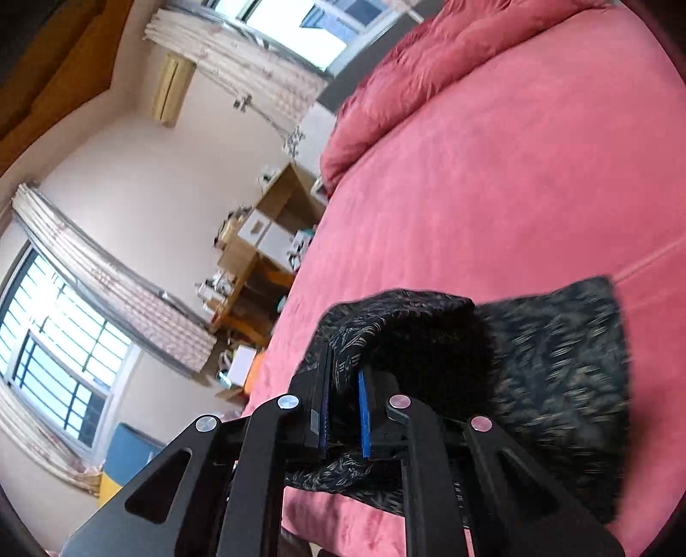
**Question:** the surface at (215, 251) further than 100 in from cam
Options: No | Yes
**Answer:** No

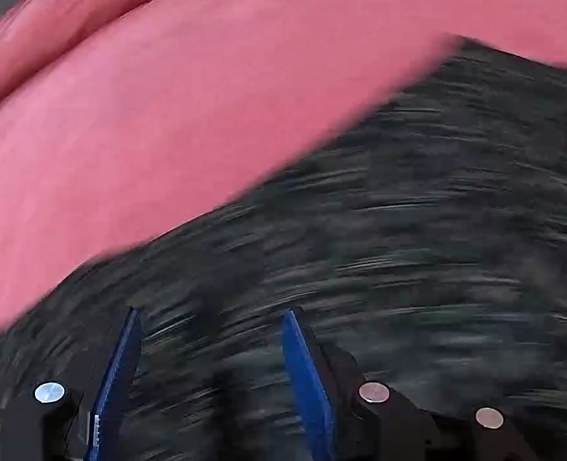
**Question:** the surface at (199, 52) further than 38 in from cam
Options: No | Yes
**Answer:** No

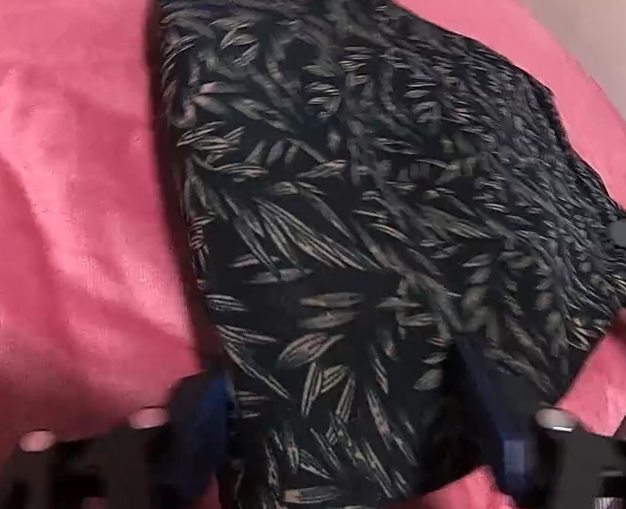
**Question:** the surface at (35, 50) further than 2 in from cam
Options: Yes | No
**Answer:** Yes

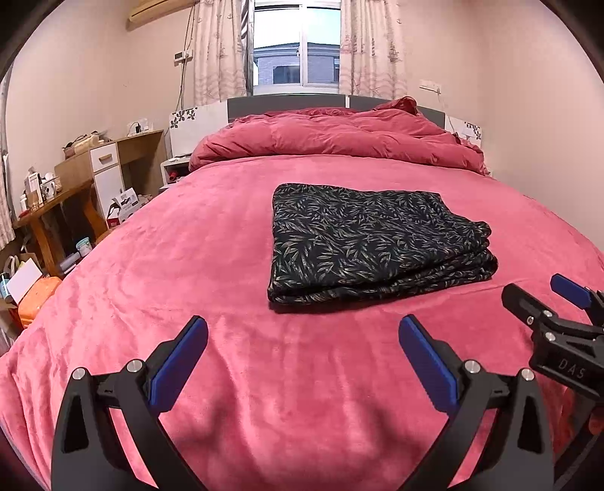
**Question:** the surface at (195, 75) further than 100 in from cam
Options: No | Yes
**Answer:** No

